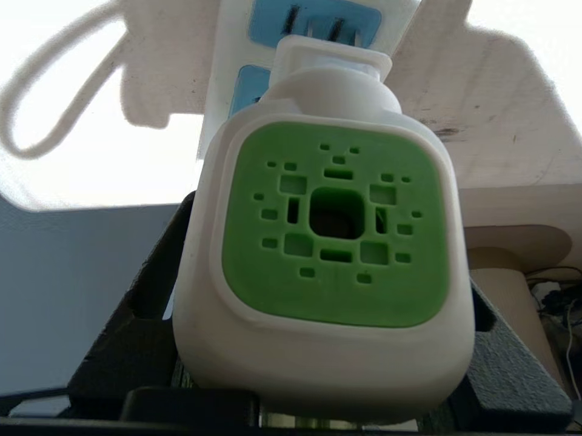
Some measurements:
**Estimate the real-world distance between the spot at x=451, y=249 and the spot at x=353, y=214.**
Close to 19 millimeters.

**Taking 90 millimeters as the threshold, is the spot at x=66, y=129 beyond it from the camera?**
yes

**Depth estimate for the spot at x=401, y=75, please.**
Its depth is about 158 millimeters.

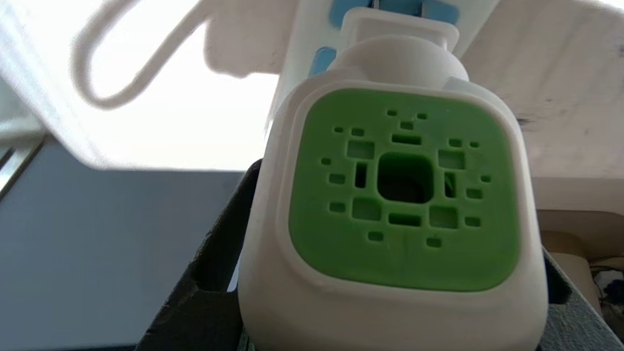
**Estimate the real-world distance between the spot at x=388, y=241 and the spot at x=24, y=124.**
Close to 1358 millimeters.

**Taking 2000 millimeters as the threshold, is the spot at x=596, y=269 beyond it from the camera?**
no

**Depth estimate for the spot at x=285, y=12, please.**
Its depth is about 158 millimeters.

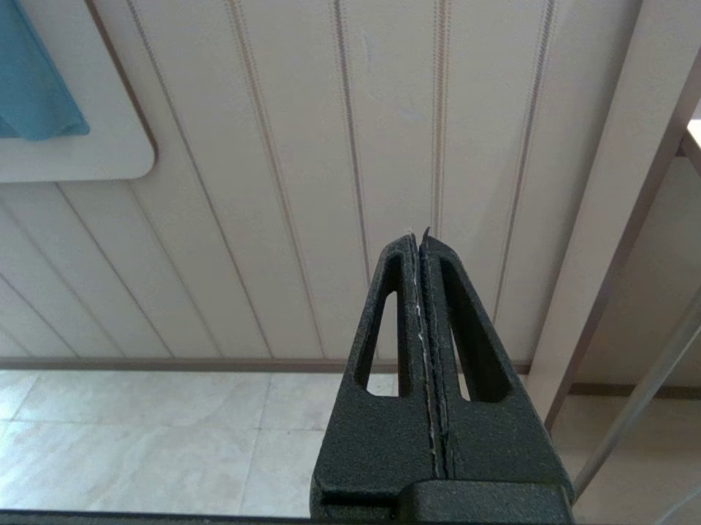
**Estimate the real-world distance between the spot at x=452, y=177 and the spot at x=8, y=262.**
Close to 761 millimeters.

**Taking 1000 millimeters as the threshold, is the spot at x=420, y=154 beyond it from the camera?**
no

**Depth estimate for the spot at x=556, y=320, please.**
Its depth is about 757 millimeters.

